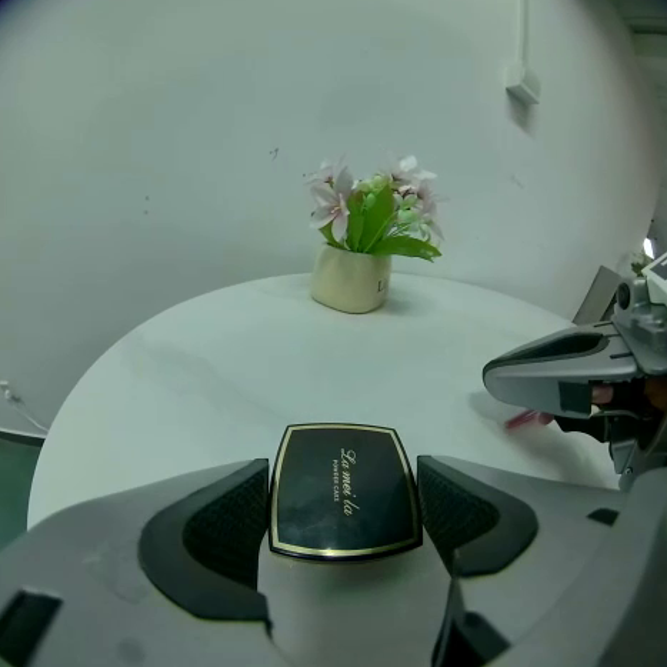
Let's figure out how wide the small cream flowerpot is. Somewhere near 102 mm.
which of the small cream flowerpot and the black compact does the camera see from farther away The small cream flowerpot is deeper.
